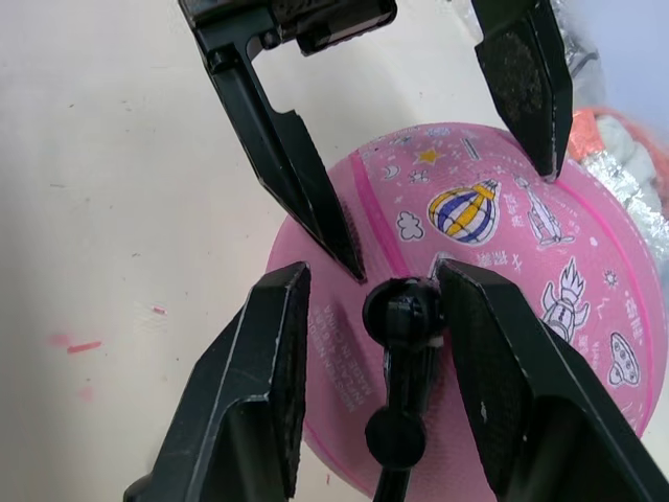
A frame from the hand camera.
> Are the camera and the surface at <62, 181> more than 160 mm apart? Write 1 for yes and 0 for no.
1
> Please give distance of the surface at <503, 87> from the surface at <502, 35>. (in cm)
Around 1.7 cm.
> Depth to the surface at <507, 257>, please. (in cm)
Around 11.5 cm.
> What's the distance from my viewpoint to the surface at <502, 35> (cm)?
Around 13.3 cm.
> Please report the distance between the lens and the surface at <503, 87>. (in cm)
Around 14.2 cm.
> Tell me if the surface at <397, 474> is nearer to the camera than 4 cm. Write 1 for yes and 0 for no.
0
